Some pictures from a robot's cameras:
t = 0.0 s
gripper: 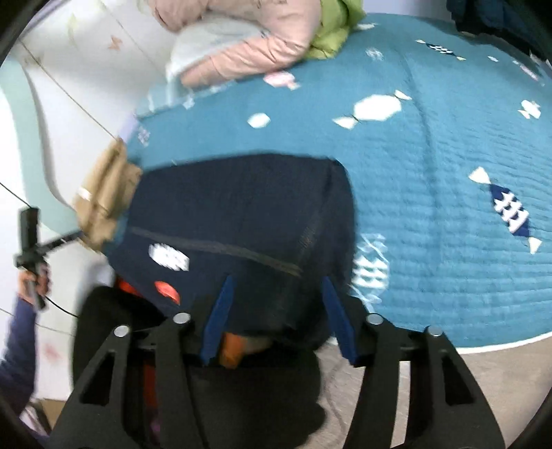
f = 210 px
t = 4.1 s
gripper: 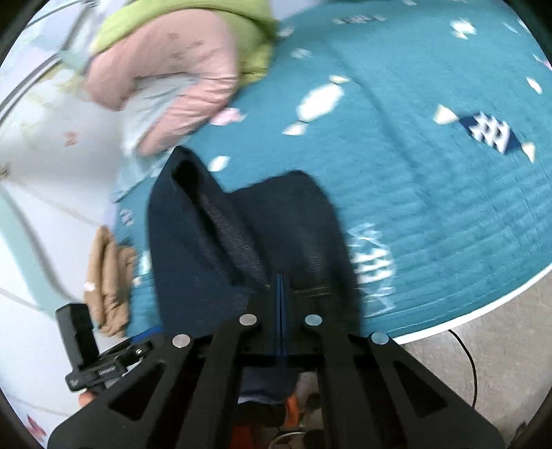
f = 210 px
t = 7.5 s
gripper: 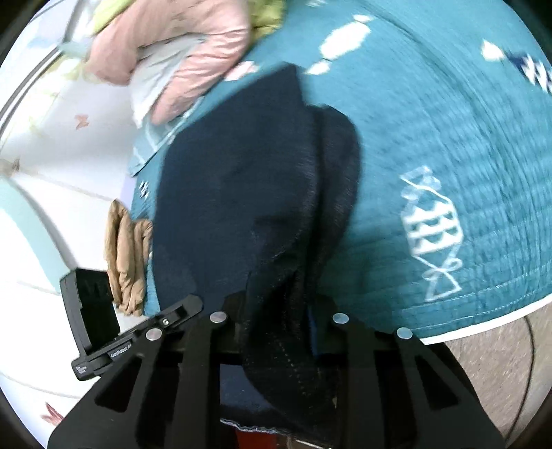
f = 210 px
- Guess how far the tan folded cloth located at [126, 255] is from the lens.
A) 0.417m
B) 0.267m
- A
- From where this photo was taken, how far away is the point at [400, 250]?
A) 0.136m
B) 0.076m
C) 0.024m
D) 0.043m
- A
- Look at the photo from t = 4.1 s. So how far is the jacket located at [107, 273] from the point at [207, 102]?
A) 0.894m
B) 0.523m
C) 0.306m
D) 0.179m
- B
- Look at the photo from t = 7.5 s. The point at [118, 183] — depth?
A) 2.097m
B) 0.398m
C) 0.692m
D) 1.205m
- C
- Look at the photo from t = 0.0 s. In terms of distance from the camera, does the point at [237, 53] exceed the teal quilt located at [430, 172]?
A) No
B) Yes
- B
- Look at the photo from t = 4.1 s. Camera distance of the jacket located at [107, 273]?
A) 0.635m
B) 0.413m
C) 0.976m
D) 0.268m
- B
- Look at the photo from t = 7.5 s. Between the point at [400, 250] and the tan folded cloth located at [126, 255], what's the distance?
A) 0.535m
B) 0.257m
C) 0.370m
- A
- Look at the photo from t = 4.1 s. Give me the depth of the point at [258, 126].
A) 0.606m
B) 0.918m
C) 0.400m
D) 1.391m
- C
